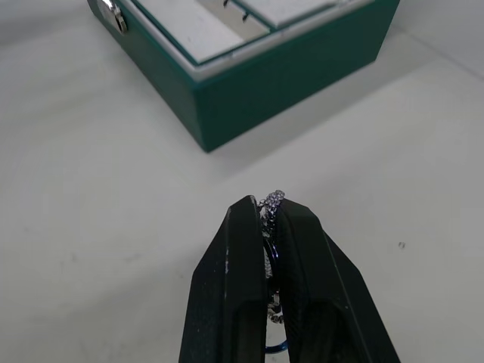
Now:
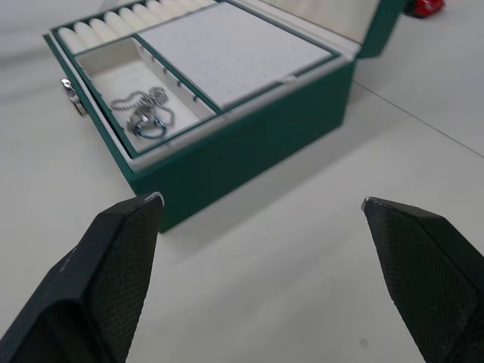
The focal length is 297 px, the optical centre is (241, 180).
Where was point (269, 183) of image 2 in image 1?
[308, 111]
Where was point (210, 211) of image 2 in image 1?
[253, 134]
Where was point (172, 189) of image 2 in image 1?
[226, 105]
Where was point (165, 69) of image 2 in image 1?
out of view
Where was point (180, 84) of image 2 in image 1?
[227, 3]
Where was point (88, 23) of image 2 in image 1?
out of view
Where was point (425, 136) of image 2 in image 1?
[456, 74]
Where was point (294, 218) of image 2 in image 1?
[335, 143]
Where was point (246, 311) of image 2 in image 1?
hidden
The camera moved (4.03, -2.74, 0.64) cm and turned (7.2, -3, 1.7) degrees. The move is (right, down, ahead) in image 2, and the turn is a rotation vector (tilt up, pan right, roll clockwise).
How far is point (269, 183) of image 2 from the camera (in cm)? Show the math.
In image 1: (308, 111)
Lens distortion: small
With the camera's turn undone = (308, 111) rotated by (-7.2, 3, -1.7) degrees = (321, 147)
Disparity in x = 321 - 269 = 52 px
Pixels from centre = 321 - 241 = 80 px
Depth = (focal length * move right - pixels from centre * move ahead) / disparity = (297 * 4.03 - 80 * 0.64) / 52 = (1196.91 - 51.2) / 52 = 1145.71 / 52 = 22.0 cm
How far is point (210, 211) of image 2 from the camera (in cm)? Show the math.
In image 1: (253, 134)
Lens distortion: small
With the camera's turn undone = (253, 134) rotated by (-7.2, 3, -1.7) degrees = (268, 171)
Disparity in x = 268 - 210 = 58 px
Pixels from centre = 268 - 241 = 27 px
Depth = (focal length * move right - pixels from centre * move ahead) / disparity = (297 * 4.03 - 27 * 0.64) / 58 = (1196.91 - 17.28) / 58 = 1179.63 / 58 = 20.3 cm
